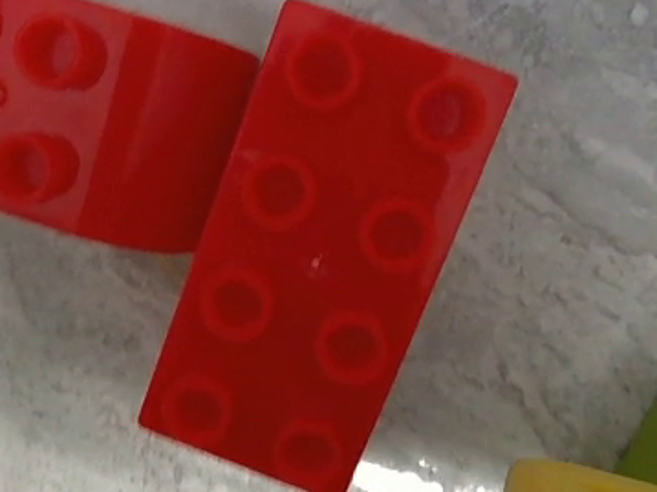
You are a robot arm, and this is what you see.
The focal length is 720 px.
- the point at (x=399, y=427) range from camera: 12.1 centimetres
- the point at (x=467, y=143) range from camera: 9.3 centimetres
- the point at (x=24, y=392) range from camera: 12.0 centimetres
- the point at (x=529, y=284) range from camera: 11.6 centimetres
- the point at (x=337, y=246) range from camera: 9.6 centimetres
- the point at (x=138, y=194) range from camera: 9.8 centimetres
